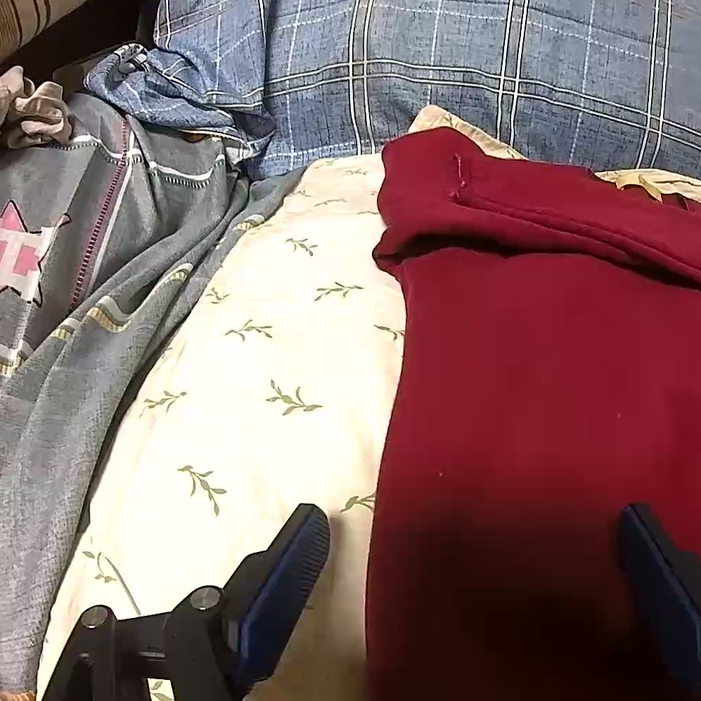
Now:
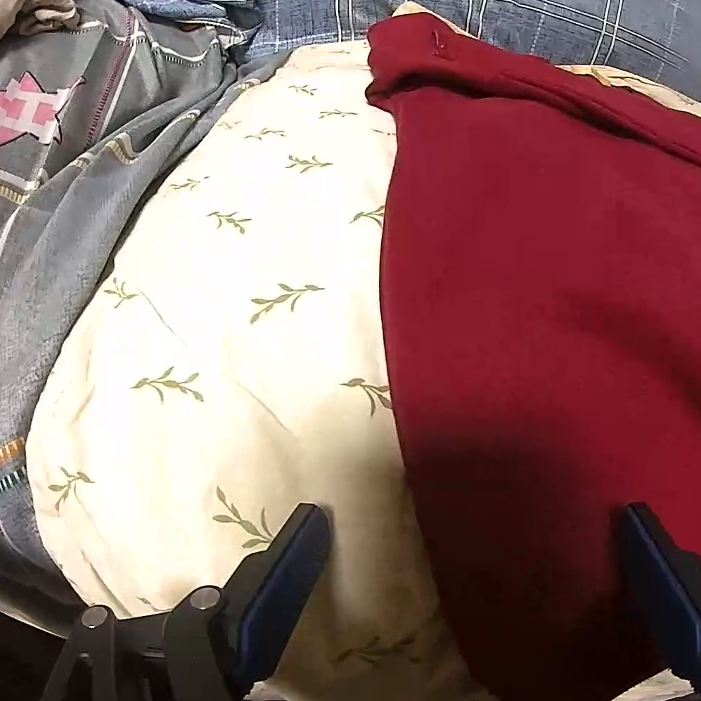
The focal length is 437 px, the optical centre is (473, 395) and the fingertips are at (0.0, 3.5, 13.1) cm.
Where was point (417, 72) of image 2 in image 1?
[430, 232]
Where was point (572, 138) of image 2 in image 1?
[619, 292]
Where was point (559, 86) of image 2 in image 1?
[605, 228]
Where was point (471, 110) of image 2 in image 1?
[498, 274]
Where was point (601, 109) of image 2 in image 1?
[654, 253]
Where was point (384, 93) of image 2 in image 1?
[394, 257]
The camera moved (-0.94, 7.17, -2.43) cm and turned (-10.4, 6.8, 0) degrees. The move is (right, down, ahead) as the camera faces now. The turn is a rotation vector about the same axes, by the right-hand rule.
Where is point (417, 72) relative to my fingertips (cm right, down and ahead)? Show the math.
In image 1: (430, 232)
Lens distortion: too large to triangulate
Estimated depth ≈ 19.1 cm
Right of the camera ≈ -3.1 cm
Down from the camera ≈ -17.9 cm
Offset = (right, down, depth) − fingertips = (-3.1, -17.9, 19.1) − (0.0, 3.5, 13.1) = (-3.1, -21.4, 6.0) cm
Between the fingers? no
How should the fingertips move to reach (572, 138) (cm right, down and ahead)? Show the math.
In image 1: (619, 292)
Lens distortion: too large to triangulate
Estimated depth ≈ 20.6 cm
Right of the camera ≈ 5.5 cm
Down from the camera ≈ -14.1 cm
Offset = (right, down, depth) − fingertips = (5.5, -14.1, 20.6) − (0.0, 3.5, 13.1) = (5.5, -17.6, 7.5) cm
Between the fingers? no
